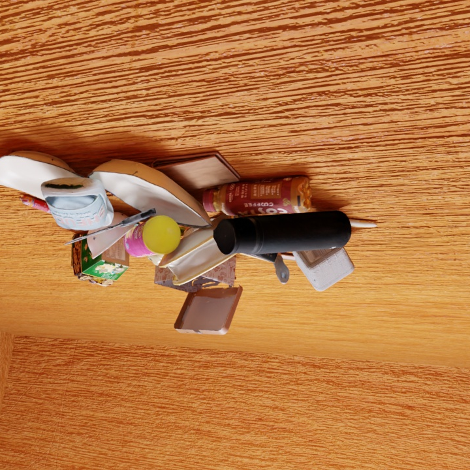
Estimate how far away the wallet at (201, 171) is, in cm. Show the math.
Opposite edges: (152, 164), (239, 179)
Physical size across the line of sight: about 14.4 cm
Apparent size = sqrt((239 - 152)^2 + (179 - 164)^2) = 88 px
Focal length: about 600 px
Depth = focal length * physical size / apparent size = 600 * 14.4 / 88 = 98.2 cm
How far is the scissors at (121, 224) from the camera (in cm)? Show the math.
Opposite edges: (66, 245), (155, 210)
Physical size across the line of sight: about 17.1 cm
Apparent size = sqrt((155 - 66)^2 + (245 - 210)^2) = 96 px
Depth = focal length * physical size / apparent size = 600 * 17.1 / 96 = 106.9 cm
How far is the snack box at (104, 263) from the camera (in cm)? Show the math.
Opposite edges: (71, 261), (129, 261)
Physical size across the line of sight: about 13.5 cm
Apparent size = 129 - 71 = 58 px
Depth = focal length * physical size / apparent size = 600 * 13.5 / 58 = 139.7 cm
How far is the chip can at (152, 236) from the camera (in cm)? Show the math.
Opposite edges: (124, 237), (181, 237)
Physical size across the line of sight: about 11.2 cm
Apparent size = 181 - 124 = 57 px
Depth = focal length * physical size / apparent size = 600 * 11.2 / 57 = 117.9 cm
